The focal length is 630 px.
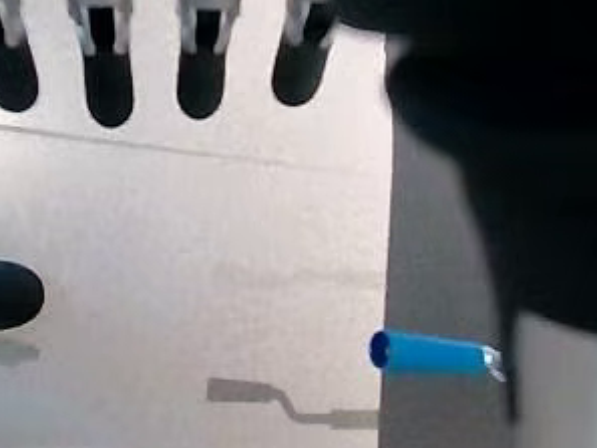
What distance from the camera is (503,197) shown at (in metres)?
0.077

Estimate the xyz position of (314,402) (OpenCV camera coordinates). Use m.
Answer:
(0.018, 0.196, 0.693)

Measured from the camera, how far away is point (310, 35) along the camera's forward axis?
0.175m

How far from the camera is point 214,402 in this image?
63.9 cm

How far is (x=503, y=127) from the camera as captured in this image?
7.6 centimetres

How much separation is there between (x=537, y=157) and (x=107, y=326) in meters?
0.574

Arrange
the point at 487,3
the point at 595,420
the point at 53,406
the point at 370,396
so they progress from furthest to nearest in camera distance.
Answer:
the point at 370,396 > the point at 53,406 > the point at 595,420 > the point at 487,3

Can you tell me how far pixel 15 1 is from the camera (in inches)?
5.50

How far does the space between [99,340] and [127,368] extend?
4.1cm

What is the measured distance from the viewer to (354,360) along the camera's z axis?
72.3cm

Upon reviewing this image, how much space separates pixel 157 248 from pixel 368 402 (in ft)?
0.986

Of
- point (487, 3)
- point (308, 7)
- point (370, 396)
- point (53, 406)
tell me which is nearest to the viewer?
point (487, 3)

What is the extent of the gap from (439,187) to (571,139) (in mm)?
755

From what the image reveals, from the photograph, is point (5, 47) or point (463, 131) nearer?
point (463, 131)

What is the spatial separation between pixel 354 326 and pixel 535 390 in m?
0.642

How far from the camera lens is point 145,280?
0.623 meters

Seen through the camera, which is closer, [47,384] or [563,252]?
[563,252]

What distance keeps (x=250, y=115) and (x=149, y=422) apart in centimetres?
34.5

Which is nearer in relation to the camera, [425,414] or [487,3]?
[487,3]

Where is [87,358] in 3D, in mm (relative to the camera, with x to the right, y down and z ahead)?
(-206, 129, 583)

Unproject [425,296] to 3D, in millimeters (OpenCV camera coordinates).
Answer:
(145, 86, 781)

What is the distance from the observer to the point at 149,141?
645mm

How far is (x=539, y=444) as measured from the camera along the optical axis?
3.93 inches
